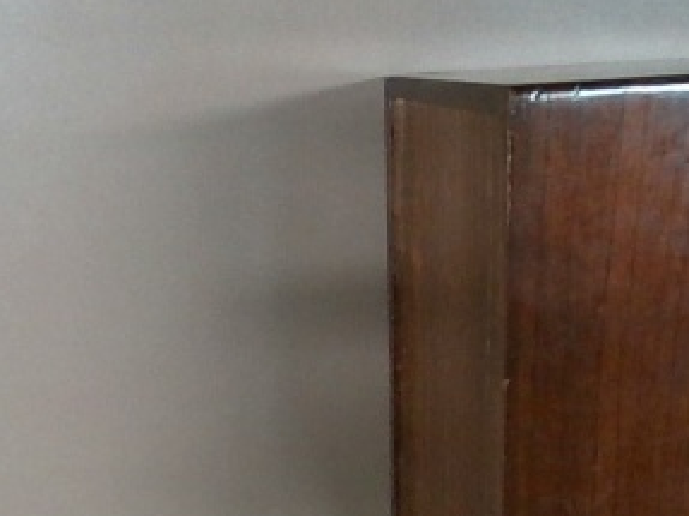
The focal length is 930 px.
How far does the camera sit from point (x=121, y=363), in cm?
56.5 centimetres
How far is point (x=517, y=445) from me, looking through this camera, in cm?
38.2 centimetres
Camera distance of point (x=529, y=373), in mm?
377 millimetres
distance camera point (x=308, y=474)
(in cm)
60.0 centimetres
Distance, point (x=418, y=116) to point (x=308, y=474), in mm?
247 millimetres
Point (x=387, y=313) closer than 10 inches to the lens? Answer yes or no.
no
